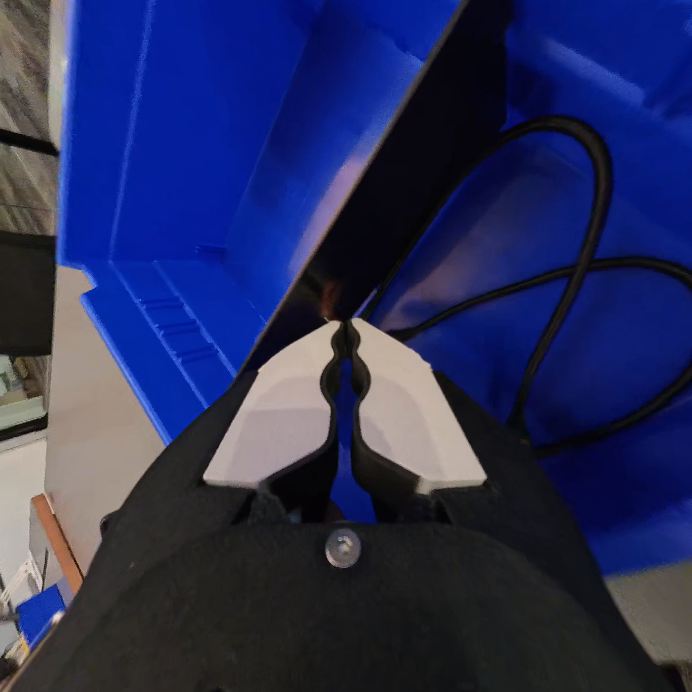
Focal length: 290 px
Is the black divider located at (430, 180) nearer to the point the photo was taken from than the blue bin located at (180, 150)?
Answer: yes
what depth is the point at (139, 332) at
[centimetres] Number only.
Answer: 17.7
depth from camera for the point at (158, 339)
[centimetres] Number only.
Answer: 18.0
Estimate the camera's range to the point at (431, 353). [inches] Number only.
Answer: 6.5
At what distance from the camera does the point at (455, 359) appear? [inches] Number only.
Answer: 6.3
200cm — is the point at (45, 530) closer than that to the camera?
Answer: yes
